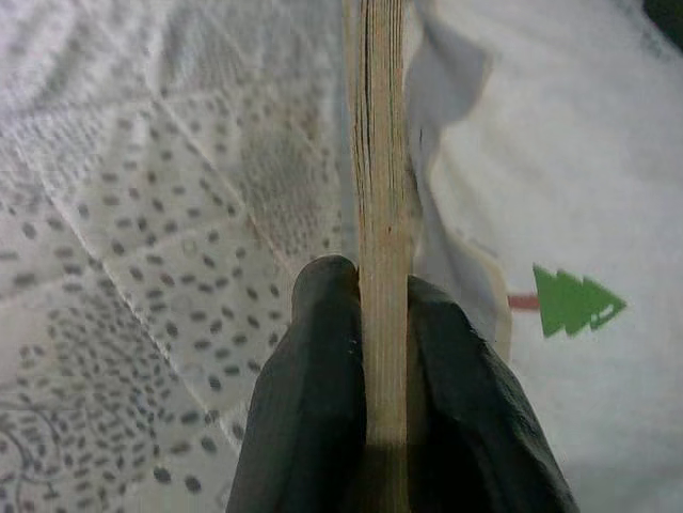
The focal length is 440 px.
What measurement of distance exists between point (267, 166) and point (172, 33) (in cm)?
13.6

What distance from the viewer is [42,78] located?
0.868 ft

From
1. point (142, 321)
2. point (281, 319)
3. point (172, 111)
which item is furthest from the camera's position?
point (172, 111)

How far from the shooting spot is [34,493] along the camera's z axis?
17.2cm

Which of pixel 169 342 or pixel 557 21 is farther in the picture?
pixel 557 21

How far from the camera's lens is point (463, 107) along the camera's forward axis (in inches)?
13.46

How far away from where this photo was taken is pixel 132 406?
0.204m

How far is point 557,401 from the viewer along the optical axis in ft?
0.748

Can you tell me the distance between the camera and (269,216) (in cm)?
30.3

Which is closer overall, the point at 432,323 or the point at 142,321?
the point at 432,323

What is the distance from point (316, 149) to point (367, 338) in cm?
31.7

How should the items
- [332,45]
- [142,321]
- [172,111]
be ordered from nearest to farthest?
[142,321] < [172,111] < [332,45]

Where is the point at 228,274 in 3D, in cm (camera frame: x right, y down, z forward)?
(-7.1, 1.1, 26.3)

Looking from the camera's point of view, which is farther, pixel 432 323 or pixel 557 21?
pixel 557 21

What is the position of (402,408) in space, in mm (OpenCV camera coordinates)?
(9, 24, 68)

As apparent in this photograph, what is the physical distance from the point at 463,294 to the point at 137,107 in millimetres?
250

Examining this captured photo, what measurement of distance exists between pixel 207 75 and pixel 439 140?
189mm

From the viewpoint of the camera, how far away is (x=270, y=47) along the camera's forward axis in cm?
40.2

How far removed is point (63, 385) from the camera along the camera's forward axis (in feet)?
0.635

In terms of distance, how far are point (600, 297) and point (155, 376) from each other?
0.793 ft

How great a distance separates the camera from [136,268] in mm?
236

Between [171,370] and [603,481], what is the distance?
228mm

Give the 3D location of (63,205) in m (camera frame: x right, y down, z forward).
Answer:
(-0.152, -0.027, 0.232)
